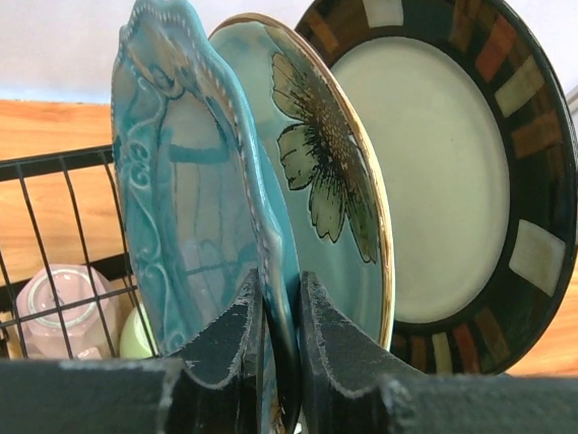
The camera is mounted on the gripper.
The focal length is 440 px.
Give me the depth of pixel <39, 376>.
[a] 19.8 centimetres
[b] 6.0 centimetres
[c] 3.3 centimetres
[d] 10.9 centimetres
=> [c] 3.3 centimetres
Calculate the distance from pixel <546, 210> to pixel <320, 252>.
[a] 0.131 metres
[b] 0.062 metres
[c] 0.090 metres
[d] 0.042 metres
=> [c] 0.090 metres
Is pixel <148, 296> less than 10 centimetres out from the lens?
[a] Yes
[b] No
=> [b] No
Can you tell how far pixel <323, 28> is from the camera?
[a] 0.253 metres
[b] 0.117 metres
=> [a] 0.253 metres
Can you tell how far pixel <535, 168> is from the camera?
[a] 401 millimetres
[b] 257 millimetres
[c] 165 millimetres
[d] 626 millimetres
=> [c] 165 millimetres
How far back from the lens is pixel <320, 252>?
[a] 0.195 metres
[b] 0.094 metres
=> [a] 0.195 metres
